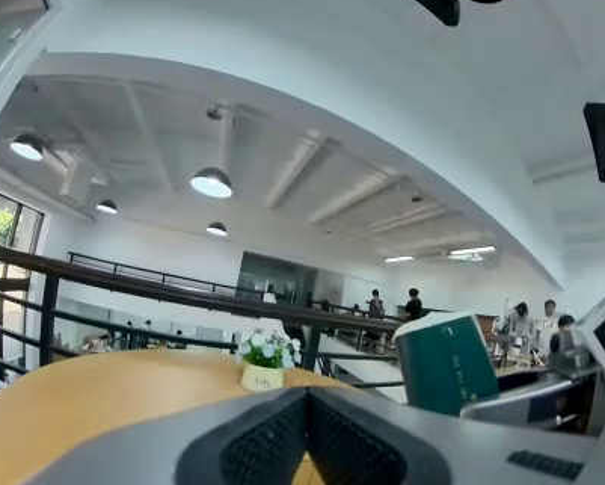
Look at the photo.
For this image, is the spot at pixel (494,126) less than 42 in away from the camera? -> No.
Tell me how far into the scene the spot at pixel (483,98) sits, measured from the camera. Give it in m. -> 2.109 m.
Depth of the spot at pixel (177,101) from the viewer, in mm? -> 2864 mm.
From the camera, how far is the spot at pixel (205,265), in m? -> 5.348 m.
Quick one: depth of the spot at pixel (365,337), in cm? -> 469.7 cm.
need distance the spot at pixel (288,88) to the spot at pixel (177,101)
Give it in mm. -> 2763 mm.
